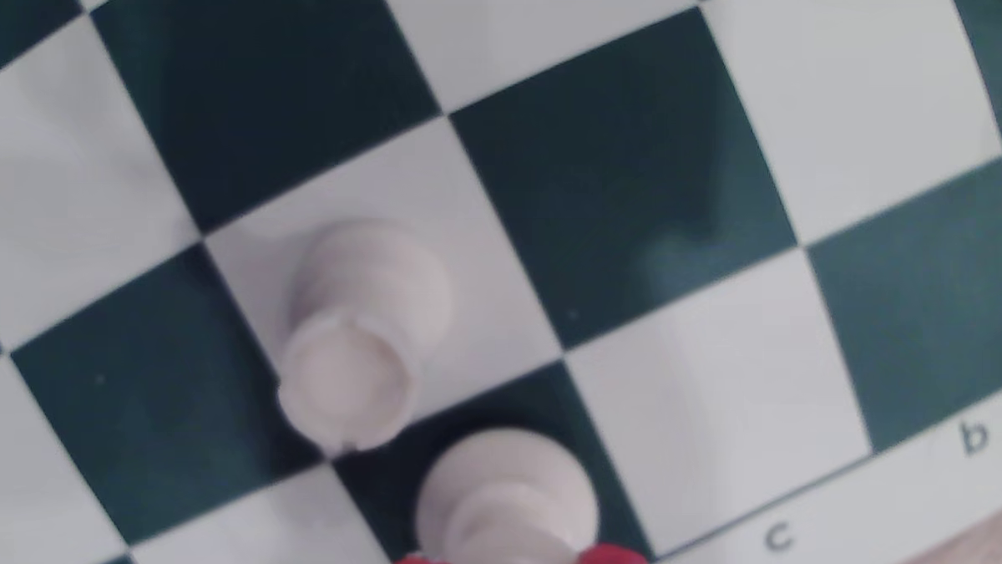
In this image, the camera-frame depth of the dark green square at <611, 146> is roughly 0.129 m.
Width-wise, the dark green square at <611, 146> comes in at 0.035 m.
